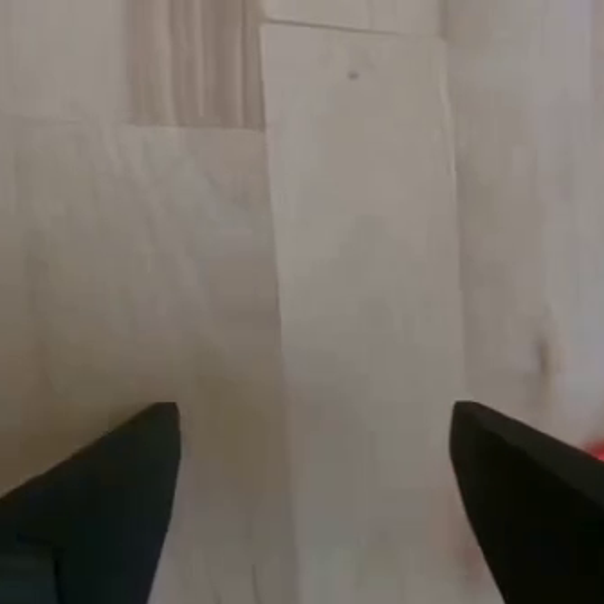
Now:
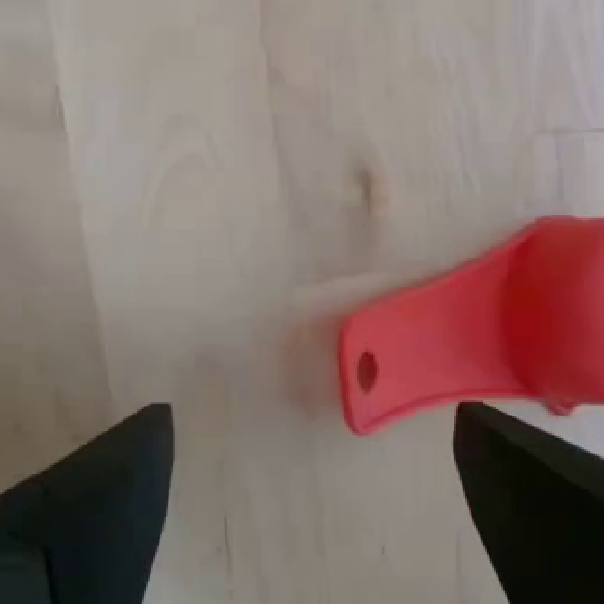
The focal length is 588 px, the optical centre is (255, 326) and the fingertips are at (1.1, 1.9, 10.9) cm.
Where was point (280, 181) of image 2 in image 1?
[464, 354]
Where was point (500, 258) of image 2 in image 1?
out of view
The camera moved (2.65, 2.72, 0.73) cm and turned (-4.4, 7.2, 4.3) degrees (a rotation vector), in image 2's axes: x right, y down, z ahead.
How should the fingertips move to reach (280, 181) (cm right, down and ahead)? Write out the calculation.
Same point in image 1: (464, 354)
Lens distortion: small
Without the rotation = (464, 354) rotated by (4.4, -7.2, -4.3) degrees = (384, 296)
Parallax in y = 296 − 181 = 115 px
Pixels from centre = 296 − 326 = -30 px
Depth = (focal length × move down − pixels from centre × move ahead) / parallax = (588 × 2.72 − (-30) × 0.73) / 115 = (1599.36 − (-21.9)) / 115 = 1621.26 / 115 = 14.1 cm
Right of the camera = (x − centre x) × depth / focal length = (280 − 255) × 14.1 / 588 = 0.6 cm
Down from the camera = (y − centre y) × depth / focal length = (181 − 326) × 14.1 / 588 = -3.5 cm
From the fingertips = (right, down, depth) − fingertips = (0.6, -3.5, 14.1) − (1.1, 1.9, 10.9) = (-0.5, -5.4, 3.2) cm
Is that point where the fingertips would close? no
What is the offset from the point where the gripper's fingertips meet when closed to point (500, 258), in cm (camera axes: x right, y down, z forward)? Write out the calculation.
Same point in image 1: out of view, so can't triangulate
Depth ≈ 17.4 cm
Right of the camera = (x − centre x) × depth / focal length = (500 − 255) × 17.4 / 588 = 7.2 cm
Down from the camera = (y − centre y) × depth / focal length = (258 − 326) × 17.4 / 588 = -2.0 cm
From the fingertips = (right, down, depth) − fingertips = (7.2, -2.0, 17.4) − (1.1, 1.9, 10.9) = (6.1, -3.9, 6.5) cm
Is that point where the fingertips would close? no
